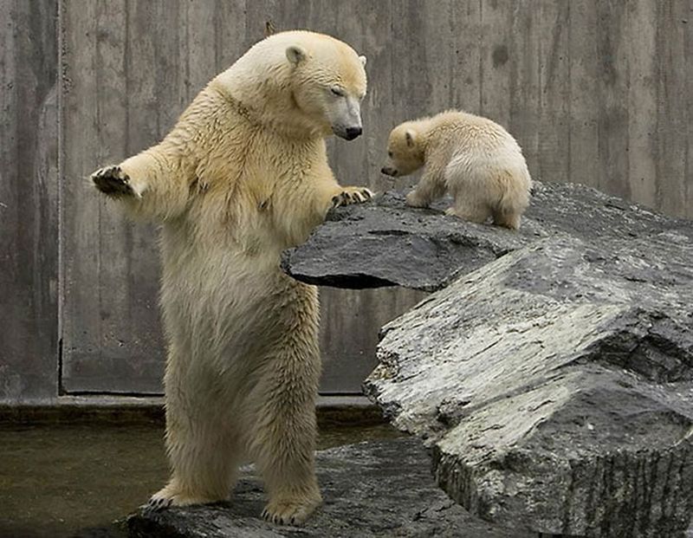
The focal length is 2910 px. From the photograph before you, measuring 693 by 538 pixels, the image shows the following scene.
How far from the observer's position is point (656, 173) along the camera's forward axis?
53.4 feet

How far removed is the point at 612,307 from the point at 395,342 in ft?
3.03

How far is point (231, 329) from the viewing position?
9.79m

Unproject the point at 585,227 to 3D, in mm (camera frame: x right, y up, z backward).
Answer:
(884, 154, -10758)

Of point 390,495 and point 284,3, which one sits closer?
point 390,495

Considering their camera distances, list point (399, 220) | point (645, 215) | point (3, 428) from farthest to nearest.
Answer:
point (3, 428), point (645, 215), point (399, 220)

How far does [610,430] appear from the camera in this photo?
18.7 ft

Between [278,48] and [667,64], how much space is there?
6.41m

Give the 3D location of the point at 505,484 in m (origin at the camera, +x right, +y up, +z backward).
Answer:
(0.31, -0.41, -5.57)

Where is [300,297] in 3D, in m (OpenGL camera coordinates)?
(-0.16, -0.10, -9.87)

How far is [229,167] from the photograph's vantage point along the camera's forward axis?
390 inches

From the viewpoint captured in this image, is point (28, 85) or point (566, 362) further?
point (28, 85)

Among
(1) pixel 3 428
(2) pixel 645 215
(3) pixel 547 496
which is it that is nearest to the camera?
(3) pixel 547 496

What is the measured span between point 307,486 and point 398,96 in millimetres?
6289

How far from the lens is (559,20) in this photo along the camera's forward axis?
1608 cm

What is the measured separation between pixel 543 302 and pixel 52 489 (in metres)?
5.02

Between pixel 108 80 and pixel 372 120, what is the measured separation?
146 centimetres

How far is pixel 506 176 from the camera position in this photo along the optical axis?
32.1 ft

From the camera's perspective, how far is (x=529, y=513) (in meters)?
5.51

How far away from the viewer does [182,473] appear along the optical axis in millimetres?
10133

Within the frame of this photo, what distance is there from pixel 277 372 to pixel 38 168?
5.79 metres

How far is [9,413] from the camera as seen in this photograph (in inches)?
603

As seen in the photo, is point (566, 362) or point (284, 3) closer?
point (566, 362)
